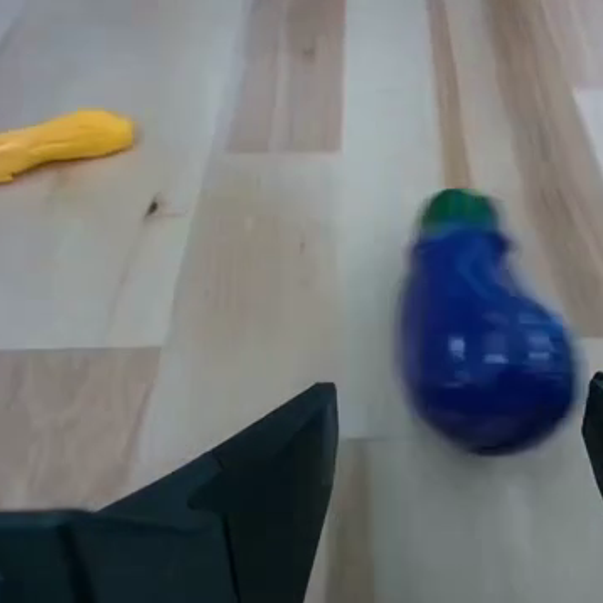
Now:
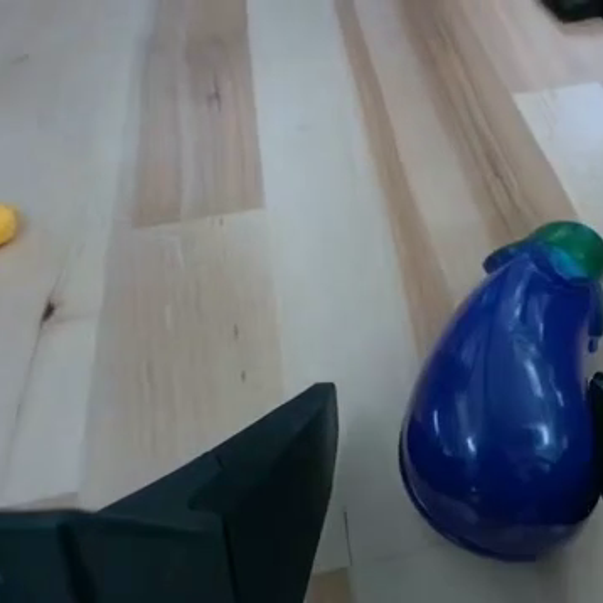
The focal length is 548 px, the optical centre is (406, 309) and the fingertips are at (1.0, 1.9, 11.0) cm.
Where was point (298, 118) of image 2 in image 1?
[379, 82]
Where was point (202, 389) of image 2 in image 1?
[270, 287]
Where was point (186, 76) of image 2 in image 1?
[286, 32]
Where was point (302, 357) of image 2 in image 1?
[355, 276]
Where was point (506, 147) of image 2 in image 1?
[558, 135]
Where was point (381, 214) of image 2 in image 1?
[438, 175]
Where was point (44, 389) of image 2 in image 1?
[144, 268]
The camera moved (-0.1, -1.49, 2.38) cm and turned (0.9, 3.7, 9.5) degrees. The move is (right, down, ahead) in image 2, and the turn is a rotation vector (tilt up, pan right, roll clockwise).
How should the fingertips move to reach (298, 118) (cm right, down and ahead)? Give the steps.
Same point in image 1: (379, 82)
Lens distortion: small
Without the rotation = (379, 82) rotated by (-0.9, -3.7, -9.5) degrees = (307, 101)
Disparity in y = 101 - 118 = -17 px
Pixels from centre = 101 - 309 = -208 px
Depth = (focal length · move down - pixels from centre · move ahead) / disparity = (548 · (-1.49) - (-208) · 2.38) / (-17) = (-816.52 - (-495.04)) / (-17) = -321.48 / (-17) = 18.9 cm
Right of the camera = (x - centre x) · depth / focal length = (298 - 406) · 18.9 / 548 = -3.7 cm
Down from the camera = (y - centre y) · depth / focal length = (118 - 309) · 18.9 / 548 = -6.6 cm
From the fingertips = (right, down, depth) - fingertips = (-3.7, -6.6, 18.9) - (1.0, 1.9, 11.0) = (-4.7, -8.5, 7.9) cm
Would closing now pinch that exact spot? no
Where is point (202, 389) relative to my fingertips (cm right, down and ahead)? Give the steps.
Same point in image 1: (270, 287)
Lens distortion: small
Without the rotation = (270, 287) rotated by (-0.9, -3.7, -9.5) degrees = (231, 321)
Disparity in y = 321 - 389 = -68 px
Pixels from centre = 321 - 309 = 12 px
Depth = (focal length · move down - pixels from centre · move ahead) / disparity = (548 · (-1.49) - 12 · 2.38) / (-68) = (-816.52 - 28.56) / (-68) = -845.08 / (-68) = 12.4 cm
Right of the camera = (x - centre x) · depth / focal length = (202 - 406) · 12.4 / 548 = -4.6 cm
Down from the camera = (y - centre y) · depth / focal length = (389 - 309) · 12.4 / 548 = 1.8 cm
From the fingertips = (right, down, depth) - fingertips = (-4.6, 1.8, 12.4) - (1.0, 1.9, 11.0) = (-5.6, -0.1, 1.4) cm
Would closing now pinch that exact spot? no
